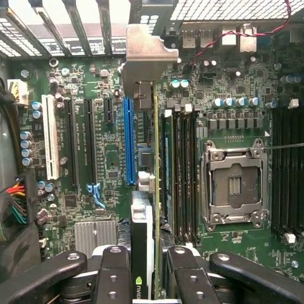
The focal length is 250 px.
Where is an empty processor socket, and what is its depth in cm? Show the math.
Location: (233, 184)
Endpoints: (234, 148), (235, 222)
Apparent span = √((235 − 234)² + (222 − 148)²) = 74 px
True span ≈ 8.2 cm
Distance from the camera = focal length × true span / apparent span = 250 × 8.2 / 74 = 27.7 cm
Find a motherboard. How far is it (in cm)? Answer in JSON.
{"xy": [100, 158], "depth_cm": 26.8}
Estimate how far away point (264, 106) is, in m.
0.27
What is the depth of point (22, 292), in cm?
7.6
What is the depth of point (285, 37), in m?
0.25
